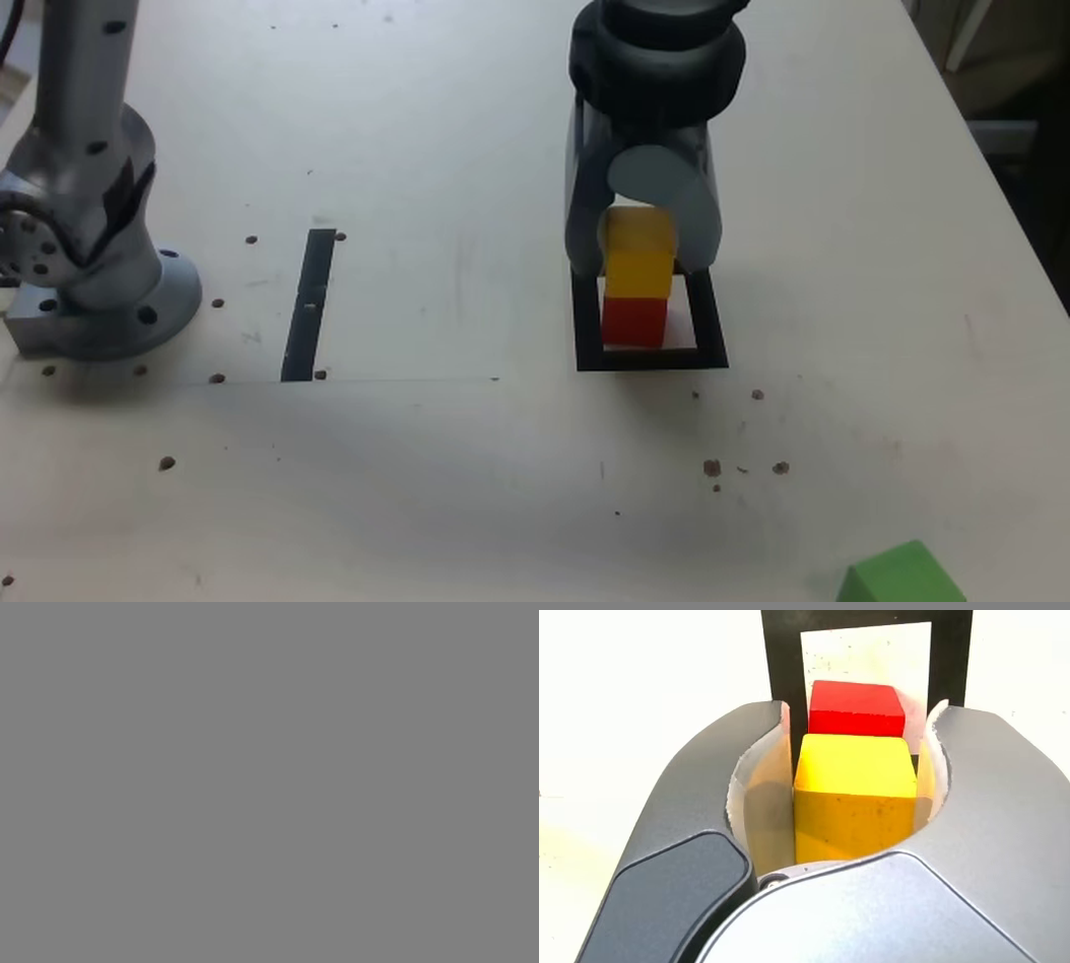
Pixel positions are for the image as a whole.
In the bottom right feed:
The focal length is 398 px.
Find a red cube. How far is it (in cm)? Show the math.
Pixel: (856, 709)
Endpoints: (810, 706), (903, 711)
Apparent size = √((903 - 810)² + (711 - 706)²) = 93 px
Real size ≈ 4.0 cm
Distance = focal length · real size / apparent size = 398 · 4.0 / 93 = 17.1 cm
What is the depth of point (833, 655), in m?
0.20
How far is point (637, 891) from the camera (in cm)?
6.5
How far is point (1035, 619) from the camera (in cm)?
17.9
